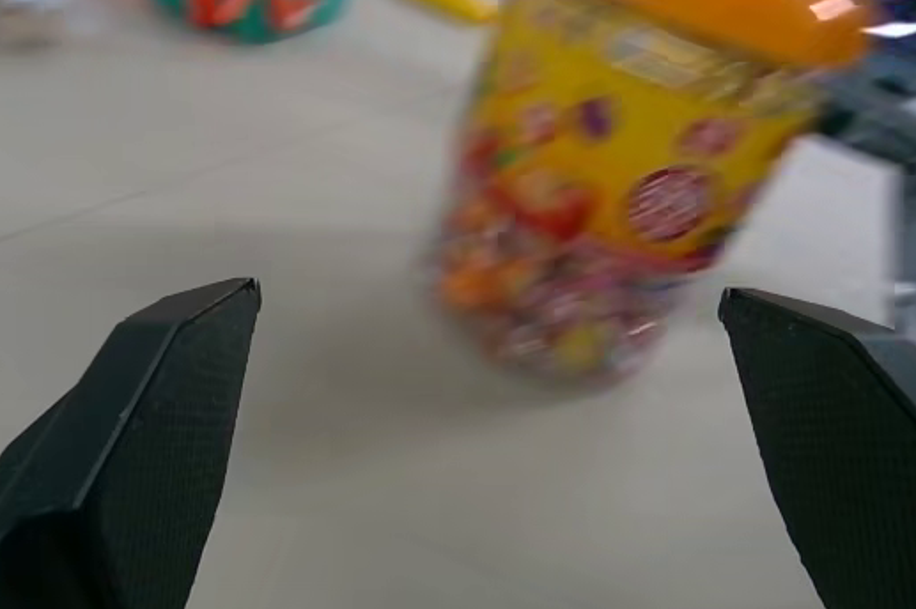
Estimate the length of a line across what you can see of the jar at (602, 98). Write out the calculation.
Physical size ≈ 12.6 cm
Edge pixels: (494, 22), (752, 204)
Size in the image = √((752 − 494)² + (204 − 22)²) = 316 px
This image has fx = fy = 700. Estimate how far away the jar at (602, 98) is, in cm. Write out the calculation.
Distance = focal length × physical size ÷ size in the image = 700 × 12.6 ÷ 316 = 27.9 cm
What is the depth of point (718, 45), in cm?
22.9
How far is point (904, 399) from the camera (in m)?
0.065
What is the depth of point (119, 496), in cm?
6.0
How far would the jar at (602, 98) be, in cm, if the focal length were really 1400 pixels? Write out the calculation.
Distance = focal length × physical size ÷ size in the image = 1400 × 12.6 ÷ 316 = 55.8 cm
